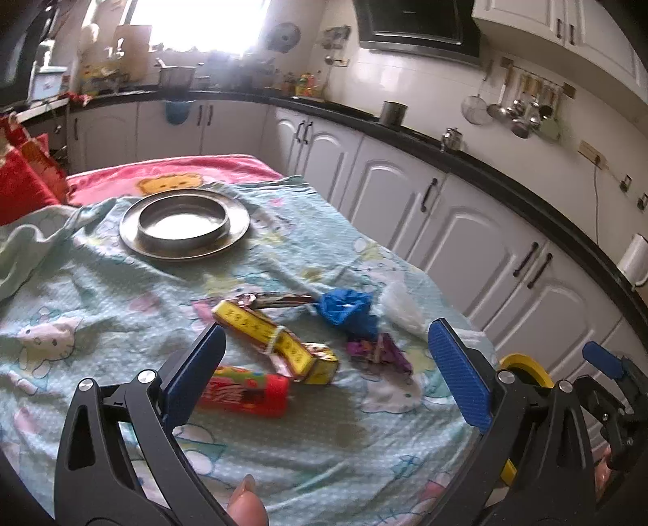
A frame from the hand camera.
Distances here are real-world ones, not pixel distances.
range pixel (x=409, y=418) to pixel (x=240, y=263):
25.6 cm
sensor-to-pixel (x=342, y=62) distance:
151.4 cm
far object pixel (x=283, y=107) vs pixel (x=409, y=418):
Pixel (x=283, y=107)
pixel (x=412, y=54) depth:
110.8 cm
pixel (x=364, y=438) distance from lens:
16.6 cm
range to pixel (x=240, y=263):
29.6 cm
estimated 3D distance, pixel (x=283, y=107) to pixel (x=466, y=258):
127.1 cm
